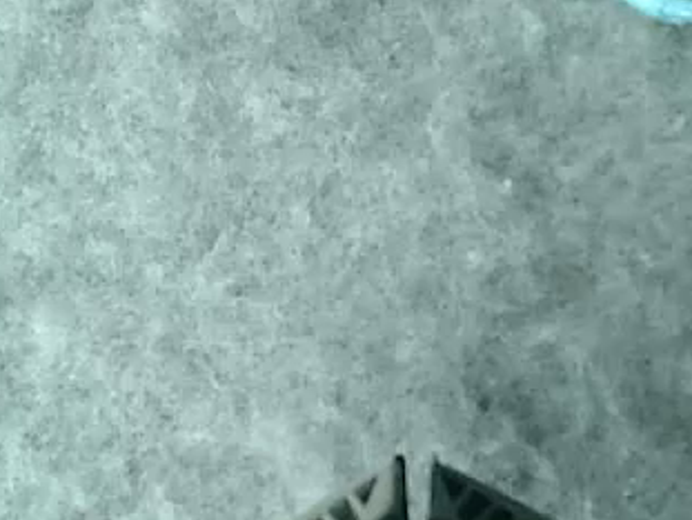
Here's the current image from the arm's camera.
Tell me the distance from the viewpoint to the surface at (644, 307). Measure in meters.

I'd estimate 0.142 m.

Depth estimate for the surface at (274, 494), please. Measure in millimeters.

Maybe 163 mm.

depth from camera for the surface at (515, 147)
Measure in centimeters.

15.7 cm or so.

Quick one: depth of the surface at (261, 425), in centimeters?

The depth is 16.7 cm.

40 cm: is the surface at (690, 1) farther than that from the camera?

No.

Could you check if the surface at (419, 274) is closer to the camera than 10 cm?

No.

